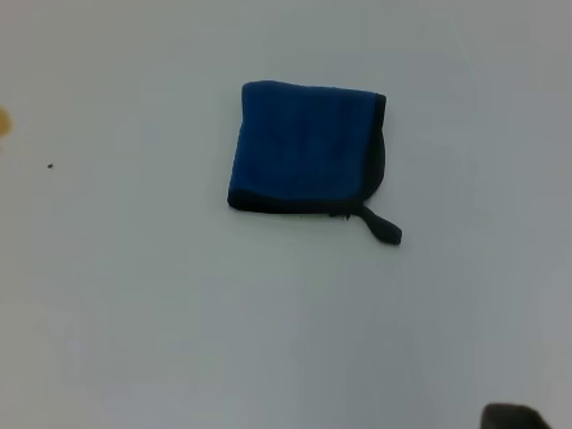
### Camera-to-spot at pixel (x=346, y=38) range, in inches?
26.0 inches

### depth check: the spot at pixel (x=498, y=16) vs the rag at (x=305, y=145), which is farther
the spot at pixel (x=498, y=16)

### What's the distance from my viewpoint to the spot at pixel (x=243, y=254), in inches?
21.4 inches

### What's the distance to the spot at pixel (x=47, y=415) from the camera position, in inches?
18.8 inches

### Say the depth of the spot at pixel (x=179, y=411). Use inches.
18.9 inches

